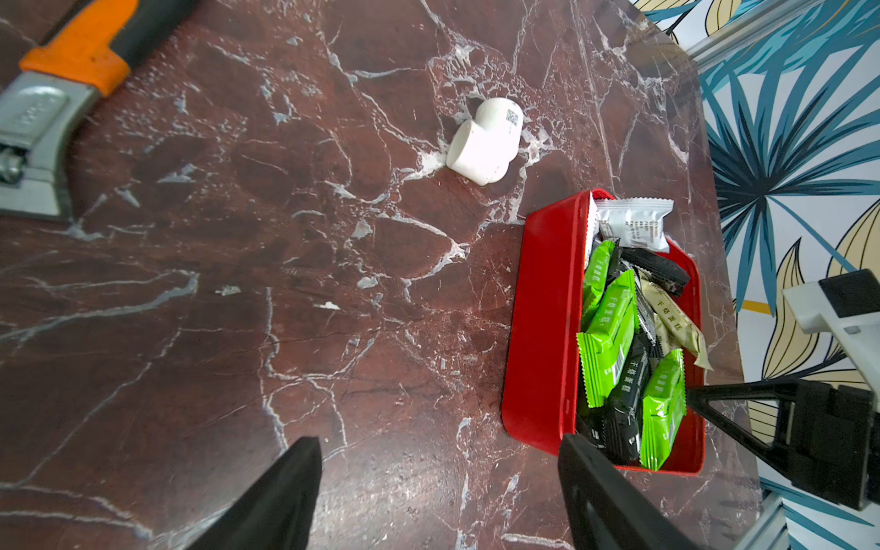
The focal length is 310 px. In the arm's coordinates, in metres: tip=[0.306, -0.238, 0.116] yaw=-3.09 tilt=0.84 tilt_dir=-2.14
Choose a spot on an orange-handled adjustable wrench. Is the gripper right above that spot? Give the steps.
Orange-handled adjustable wrench: at (108, 33)
Spot straight below the gripper: (344, 394)
Error right in the picture ~ -0.114 m
Error up in the picture ~ 0.153 m
Picture right, in the arm's axes = (cos(yaw), sin(yaw)) = (cos(-3.09), sin(-3.09)) = (-0.999, -0.052)
Picture up, in the arm's axes = (-sin(yaw), cos(yaw)) = (0.052, -0.999)
Move = error right * picture right + error up * picture up = -0.114 * (-0.999, -0.052) + 0.153 * (0.052, -0.999) = (0.122, -0.147) m
Target = tip + move = (0.306, -0.238) + (0.122, -0.147) = (0.428, -0.385) m
Length of the move = sqrt(0.122**2 + (-0.147)**2) = 0.191 m
Lined up (within 0.02 m)? 0.191 >= 0.02, so no
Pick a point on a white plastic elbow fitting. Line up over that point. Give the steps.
White plastic elbow fitting: at (484, 147)
Spot straight below the gripper: (344, 394)
Error right in the picture ~ 0.078 m
Error up in the picture ~ 0.151 m
Picture right, in the arm's axes = (cos(yaw), sin(yaw)) = (cos(-3.09), sin(-3.09)) = (-0.999, -0.052)
Picture up, in the arm's axes = (-sin(yaw), cos(yaw)) = (0.052, -0.999)
Move = error right * picture right + error up * picture up = 0.078 * (-0.999, -0.052) + 0.151 * (0.052, -0.999) = (-0.070, -0.155) m
Target = tip + move = (0.306, -0.238) + (-0.070, -0.155) = (0.236, -0.393) m
Length of the move = sqrt((-0.070)**2 + (-0.155)**2) = 0.170 m
Lined up before moving (within 0.02 m)? 0.170 >= 0.02, so no
